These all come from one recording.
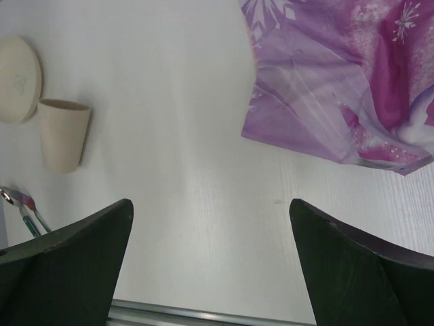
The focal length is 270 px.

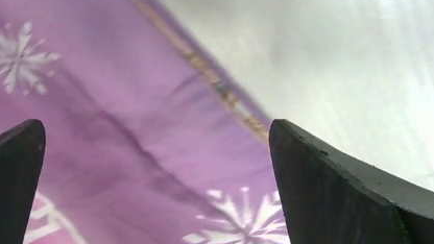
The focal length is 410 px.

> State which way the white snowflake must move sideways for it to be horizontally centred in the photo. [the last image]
right
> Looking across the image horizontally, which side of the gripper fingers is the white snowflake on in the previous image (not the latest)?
right
